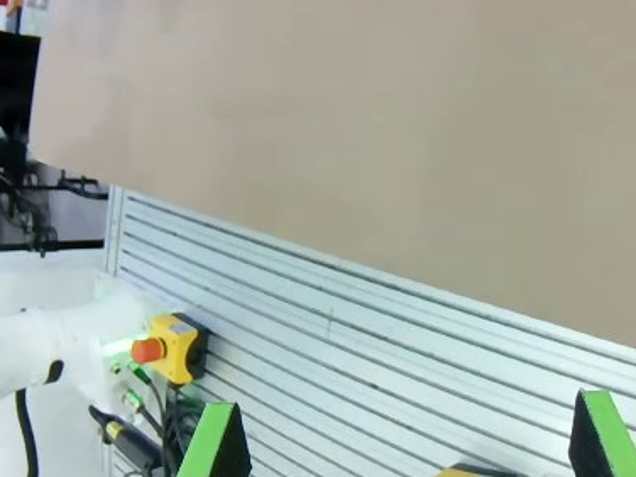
- Which is farther out, pixel (95, 208) or pixel (493, 433)?
a. pixel (493, 433)
b. pixel (95, 208)
- b
- how far away is pixel (85, 234) from the camera in this shot
a. 1.633 m
b. 2.640 m
- b
- How distant is pixel (493, 433) from pixel (41, 19)?
a. 6.311 m
b. 0.799 m
c. 3.169 m
d. 1.591 m
- c
